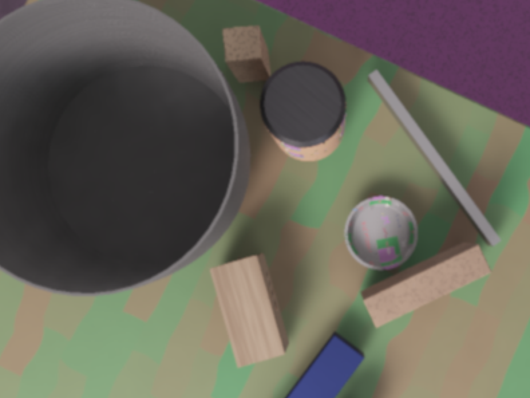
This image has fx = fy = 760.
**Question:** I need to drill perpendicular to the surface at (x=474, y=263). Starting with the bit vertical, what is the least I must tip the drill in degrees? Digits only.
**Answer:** 0

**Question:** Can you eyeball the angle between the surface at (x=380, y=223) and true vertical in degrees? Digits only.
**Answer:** 90

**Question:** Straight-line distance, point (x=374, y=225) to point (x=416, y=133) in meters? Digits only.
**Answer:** 0.092

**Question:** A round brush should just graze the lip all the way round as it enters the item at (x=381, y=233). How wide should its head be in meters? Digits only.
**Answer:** 0.060

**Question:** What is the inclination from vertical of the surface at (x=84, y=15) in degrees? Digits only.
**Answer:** 1

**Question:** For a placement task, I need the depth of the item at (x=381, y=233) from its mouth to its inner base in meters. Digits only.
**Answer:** 0.014

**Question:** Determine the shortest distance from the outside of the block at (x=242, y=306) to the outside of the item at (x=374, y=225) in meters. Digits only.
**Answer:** 0.075

